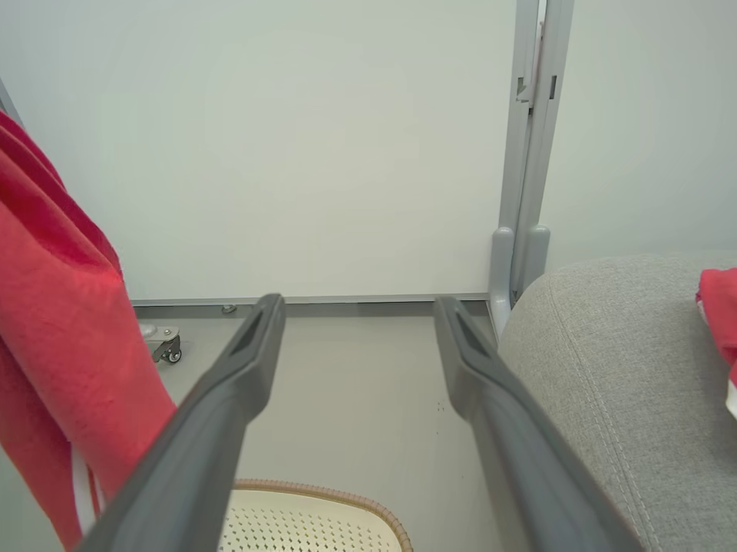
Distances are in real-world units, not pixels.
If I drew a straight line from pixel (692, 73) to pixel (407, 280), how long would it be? 22.8 in
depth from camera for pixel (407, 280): 33.6 in
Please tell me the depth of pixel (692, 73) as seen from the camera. 23.7 in
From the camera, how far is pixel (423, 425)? 26.7 in
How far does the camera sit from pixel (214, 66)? 26.4 in
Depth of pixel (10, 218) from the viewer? 6.1 in
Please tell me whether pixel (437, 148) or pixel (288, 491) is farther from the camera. pixel (437, 148)
